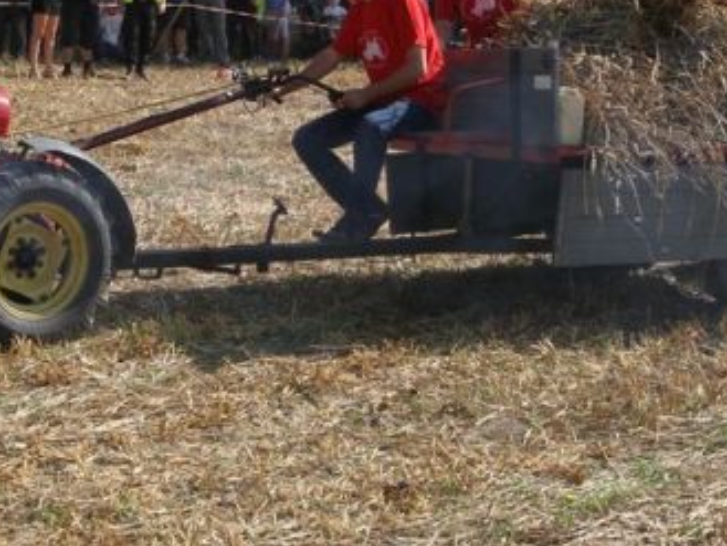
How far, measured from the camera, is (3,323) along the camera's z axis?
554cm

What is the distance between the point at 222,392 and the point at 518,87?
1.82 metres

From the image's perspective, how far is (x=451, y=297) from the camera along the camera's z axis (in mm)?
6921

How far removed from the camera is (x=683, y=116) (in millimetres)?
6346

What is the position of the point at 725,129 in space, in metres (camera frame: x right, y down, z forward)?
(1.41, -0.57, 6.37)

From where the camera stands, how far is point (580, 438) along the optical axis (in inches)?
195

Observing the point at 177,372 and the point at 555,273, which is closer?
the point at 177,372

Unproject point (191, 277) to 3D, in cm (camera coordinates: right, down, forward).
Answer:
(-78, 2, 724)

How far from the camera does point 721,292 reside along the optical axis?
666 centimetres

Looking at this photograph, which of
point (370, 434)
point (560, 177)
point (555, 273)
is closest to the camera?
point (370, 434)

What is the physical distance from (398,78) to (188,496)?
8.60 feet

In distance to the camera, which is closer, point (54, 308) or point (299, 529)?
point (299, 529)

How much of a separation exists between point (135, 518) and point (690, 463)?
1656mm

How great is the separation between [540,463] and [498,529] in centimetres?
55

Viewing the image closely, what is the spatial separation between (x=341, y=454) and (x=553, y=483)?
24.3 inches

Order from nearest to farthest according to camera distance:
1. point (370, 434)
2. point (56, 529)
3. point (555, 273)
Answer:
point (56, 529), point (370, 434), point (555, 273)

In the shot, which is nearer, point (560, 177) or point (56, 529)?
point (56, 529)

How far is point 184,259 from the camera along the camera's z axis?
6.10 metres

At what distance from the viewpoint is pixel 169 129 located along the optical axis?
12085mm

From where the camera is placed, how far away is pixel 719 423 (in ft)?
16.9

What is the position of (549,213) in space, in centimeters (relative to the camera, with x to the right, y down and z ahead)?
(73, -24, 640)

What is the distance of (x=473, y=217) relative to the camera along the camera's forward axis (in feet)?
21.3

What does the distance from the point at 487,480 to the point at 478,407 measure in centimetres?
73
